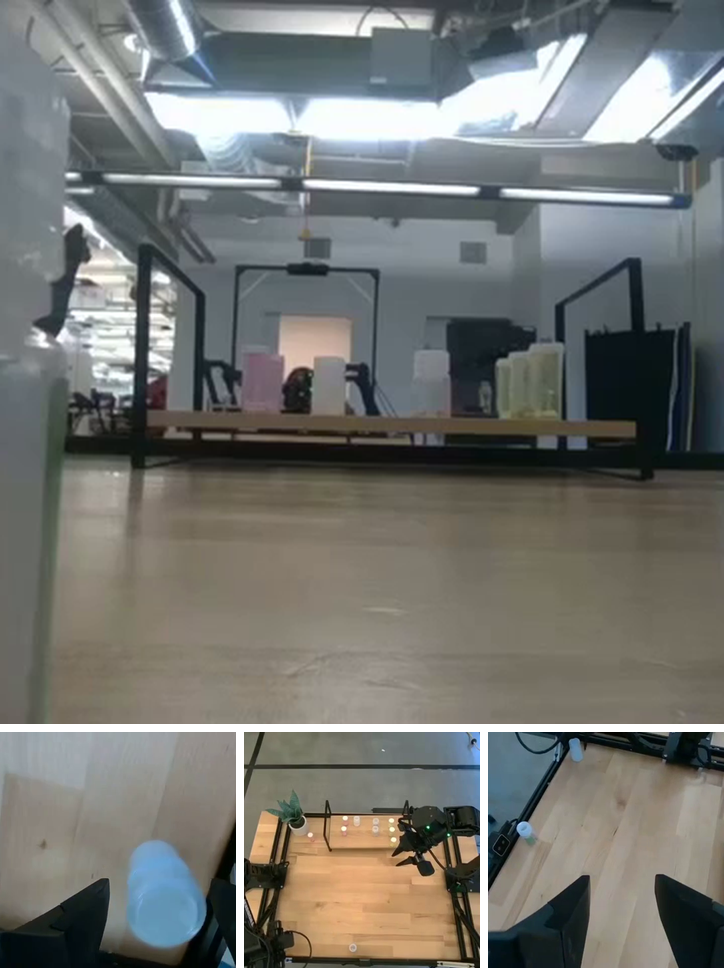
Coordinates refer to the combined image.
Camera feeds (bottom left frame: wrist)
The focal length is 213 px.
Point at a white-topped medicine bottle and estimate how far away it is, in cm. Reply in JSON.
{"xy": [164, 899], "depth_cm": 8.2}
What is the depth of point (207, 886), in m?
0.15
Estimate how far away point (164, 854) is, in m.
0.12
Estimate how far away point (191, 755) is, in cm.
12.7
